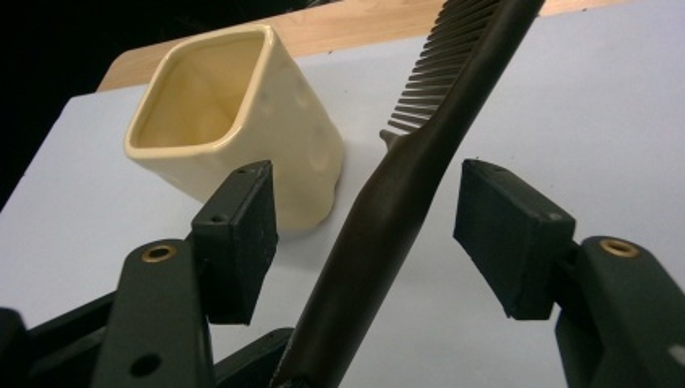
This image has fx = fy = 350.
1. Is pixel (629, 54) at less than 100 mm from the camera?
No
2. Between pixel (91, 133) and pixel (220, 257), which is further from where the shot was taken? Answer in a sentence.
Of pixel (220, 257) and pixel (91, 133), the one with the larger depth is pixel (91, 133).
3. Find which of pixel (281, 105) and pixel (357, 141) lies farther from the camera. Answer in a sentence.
Given pixel (281, 105) and pixel (357, 141), the farther one from the lens is pixel (357, 141).
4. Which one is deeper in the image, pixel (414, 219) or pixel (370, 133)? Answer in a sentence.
Of pixel (370, 133) and pixel (414, 219), the one sitting further away is pixel (370, 133).
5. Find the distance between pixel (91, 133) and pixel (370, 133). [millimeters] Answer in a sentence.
The segment joining pixel (91, 133) and pixel (370, 133) has a length of 358 mm.
